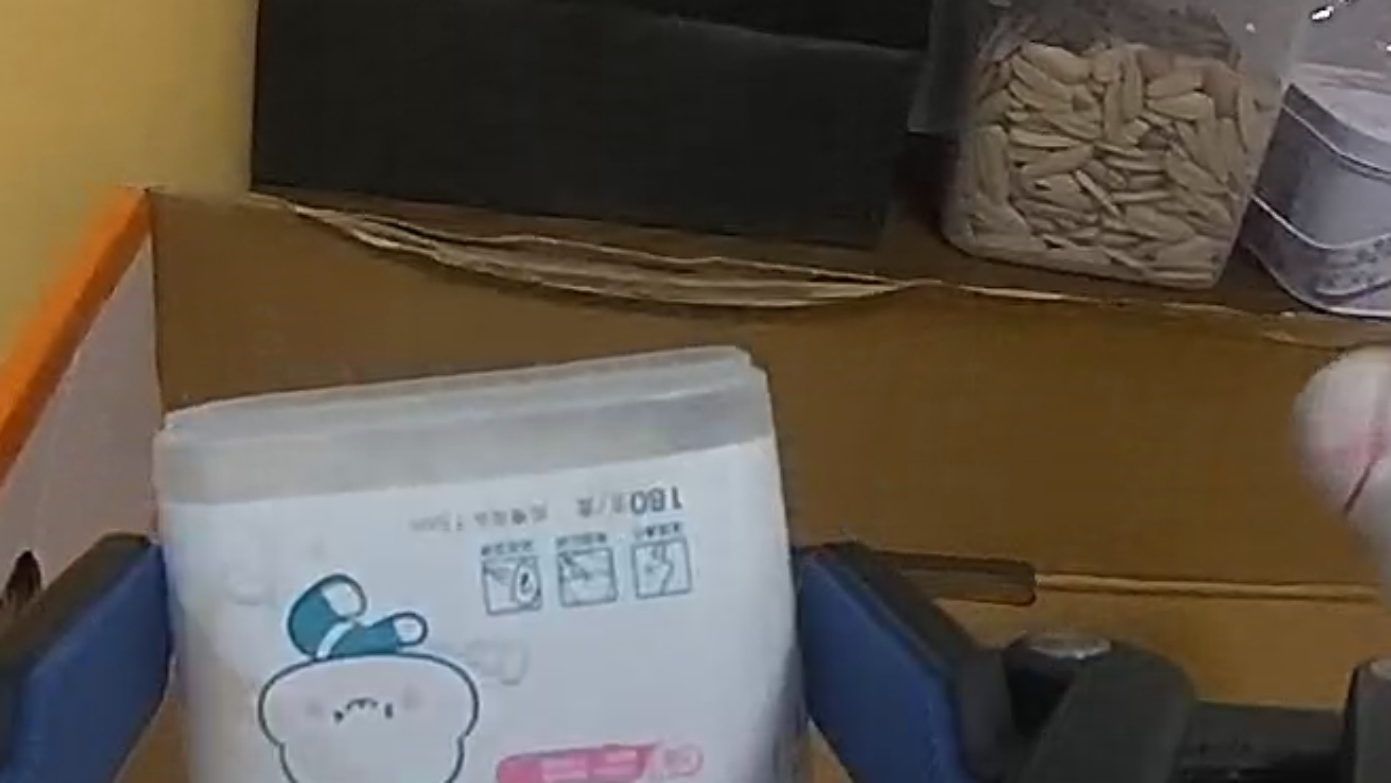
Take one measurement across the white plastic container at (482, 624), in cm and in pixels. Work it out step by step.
Real size ≈ 5.2 cm
Edge pixels: (187, 740), (796, 674)
Size in the image = √((796 - 187)² + (740 - 674)²) = 613 px
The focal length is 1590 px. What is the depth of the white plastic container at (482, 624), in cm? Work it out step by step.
Depth = focal length × real size / size in the image = 1590 × 5.2 / 613 = 13.5 cm
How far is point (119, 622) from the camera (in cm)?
12.6
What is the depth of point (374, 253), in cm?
29.5
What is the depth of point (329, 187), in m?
0.482
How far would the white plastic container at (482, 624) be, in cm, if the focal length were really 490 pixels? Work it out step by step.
Depth = focal length × real size / size in the image = 490 × 5.2 / 613 = 4.2 cm
